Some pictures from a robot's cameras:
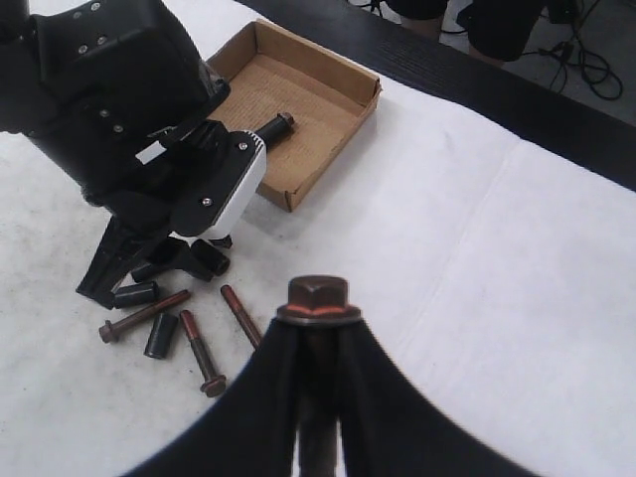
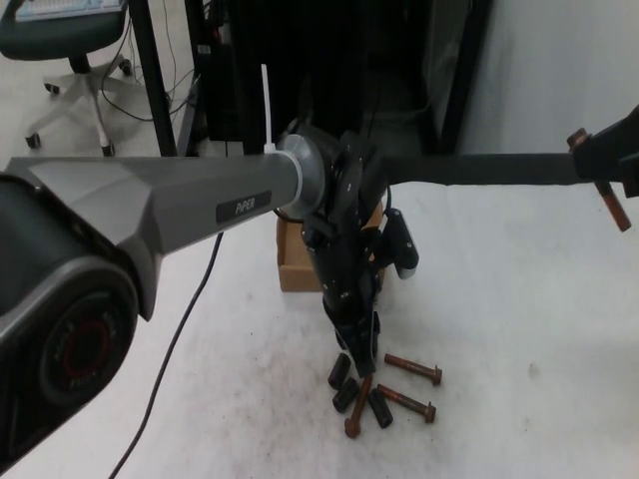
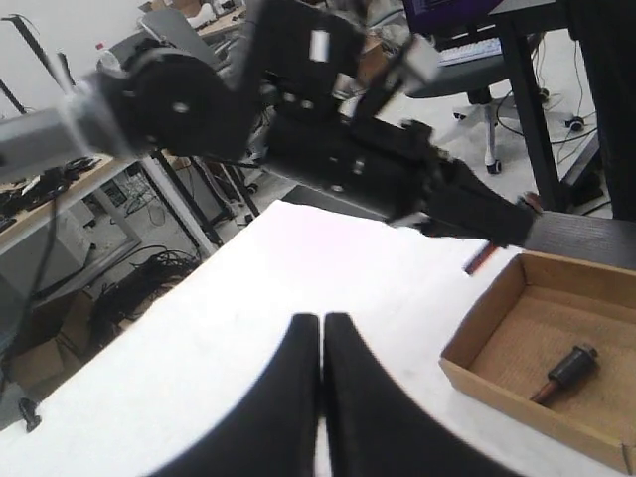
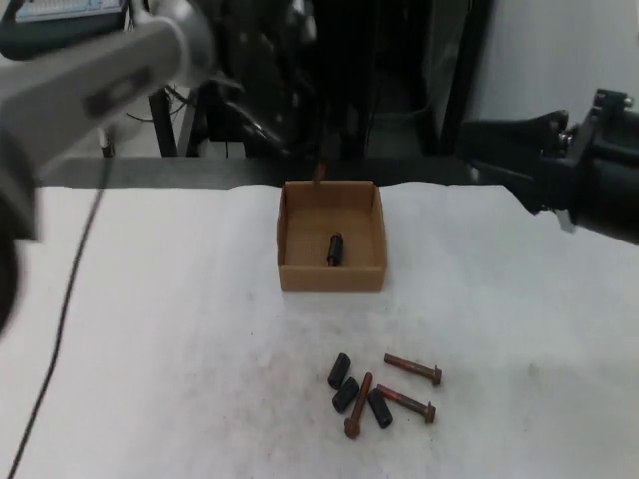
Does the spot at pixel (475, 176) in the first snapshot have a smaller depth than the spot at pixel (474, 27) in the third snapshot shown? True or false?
True.
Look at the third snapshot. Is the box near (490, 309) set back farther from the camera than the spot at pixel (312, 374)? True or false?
True.
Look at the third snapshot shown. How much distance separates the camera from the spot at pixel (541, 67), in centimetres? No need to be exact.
249
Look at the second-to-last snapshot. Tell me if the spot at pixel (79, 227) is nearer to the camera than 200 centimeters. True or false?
False.
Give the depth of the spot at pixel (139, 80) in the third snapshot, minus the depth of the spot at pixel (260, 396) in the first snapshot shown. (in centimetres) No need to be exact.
20
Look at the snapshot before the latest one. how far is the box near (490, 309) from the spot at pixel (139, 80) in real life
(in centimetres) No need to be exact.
37
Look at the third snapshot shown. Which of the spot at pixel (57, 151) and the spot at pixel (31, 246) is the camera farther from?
spot at pixel (31, 246)
